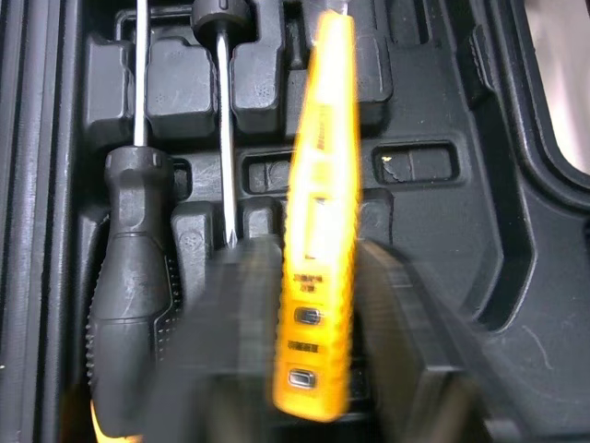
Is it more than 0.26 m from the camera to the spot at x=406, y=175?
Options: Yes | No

No

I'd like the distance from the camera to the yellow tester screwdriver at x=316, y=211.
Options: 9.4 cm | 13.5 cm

9.4 cm

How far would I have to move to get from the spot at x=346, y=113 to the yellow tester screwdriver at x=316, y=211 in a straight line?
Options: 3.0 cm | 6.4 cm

3.0 cm

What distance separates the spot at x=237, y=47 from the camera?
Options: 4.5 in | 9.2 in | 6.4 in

4.5 in

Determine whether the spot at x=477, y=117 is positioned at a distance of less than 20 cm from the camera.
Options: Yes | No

Yes

